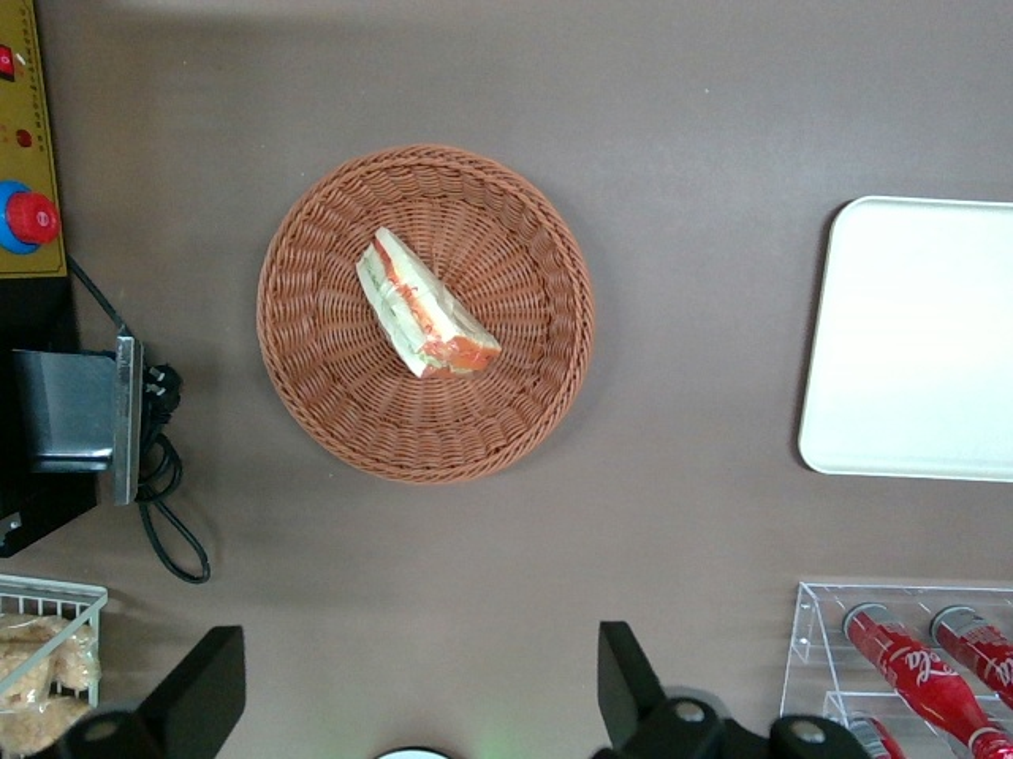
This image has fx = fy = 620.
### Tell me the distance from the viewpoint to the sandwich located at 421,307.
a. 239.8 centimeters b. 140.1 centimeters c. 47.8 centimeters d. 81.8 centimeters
c

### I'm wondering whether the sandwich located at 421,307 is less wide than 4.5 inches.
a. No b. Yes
b

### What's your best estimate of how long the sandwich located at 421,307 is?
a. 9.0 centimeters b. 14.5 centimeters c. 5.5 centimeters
b

